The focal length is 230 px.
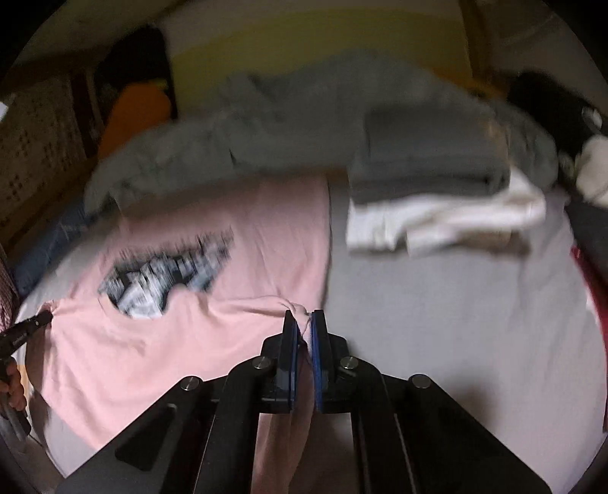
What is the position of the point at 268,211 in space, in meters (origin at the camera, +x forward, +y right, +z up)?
(0.326, -0.049, 0.064)

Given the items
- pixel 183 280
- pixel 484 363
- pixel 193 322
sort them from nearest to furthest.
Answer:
pixel 484 363 → pixel 193 322 → pixel 183 280

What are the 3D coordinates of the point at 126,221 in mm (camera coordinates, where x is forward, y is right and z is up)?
(429, -416, 83)

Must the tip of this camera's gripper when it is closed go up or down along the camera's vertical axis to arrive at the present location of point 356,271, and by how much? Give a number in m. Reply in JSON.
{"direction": "up", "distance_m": 0.023}

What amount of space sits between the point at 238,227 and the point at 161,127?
28.88 inches

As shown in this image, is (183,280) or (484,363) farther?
(183,280)

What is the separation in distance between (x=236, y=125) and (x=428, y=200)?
515 mm

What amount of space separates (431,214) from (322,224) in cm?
12.7

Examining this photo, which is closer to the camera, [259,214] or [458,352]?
[458,352]

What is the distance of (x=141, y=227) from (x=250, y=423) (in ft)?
1.608

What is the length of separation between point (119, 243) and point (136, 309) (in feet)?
0.803

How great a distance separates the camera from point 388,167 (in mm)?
194

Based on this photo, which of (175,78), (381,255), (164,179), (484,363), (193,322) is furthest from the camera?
(175,78)

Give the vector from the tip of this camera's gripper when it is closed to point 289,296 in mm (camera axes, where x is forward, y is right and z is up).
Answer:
(70, -13, 2)

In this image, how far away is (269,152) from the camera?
45.6 centimetres

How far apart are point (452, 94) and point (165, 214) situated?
69.5 centimetres

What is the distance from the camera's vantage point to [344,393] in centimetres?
6.8

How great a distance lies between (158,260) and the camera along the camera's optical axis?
29.3cm

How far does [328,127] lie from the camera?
0.429 m

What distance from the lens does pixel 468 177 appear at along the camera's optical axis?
0.160 meters

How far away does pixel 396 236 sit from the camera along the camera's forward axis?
0.204m

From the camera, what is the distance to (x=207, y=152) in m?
0.524

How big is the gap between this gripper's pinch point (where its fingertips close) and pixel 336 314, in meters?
0.055

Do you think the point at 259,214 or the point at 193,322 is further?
the point at 259,214

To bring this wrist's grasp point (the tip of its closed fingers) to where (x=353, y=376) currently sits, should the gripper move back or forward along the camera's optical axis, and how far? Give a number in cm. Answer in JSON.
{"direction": "back", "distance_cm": 5.6}

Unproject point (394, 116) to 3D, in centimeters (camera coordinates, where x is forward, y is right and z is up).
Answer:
(22.3, 10.8, 16.5)

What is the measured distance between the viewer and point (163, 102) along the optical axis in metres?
0.756
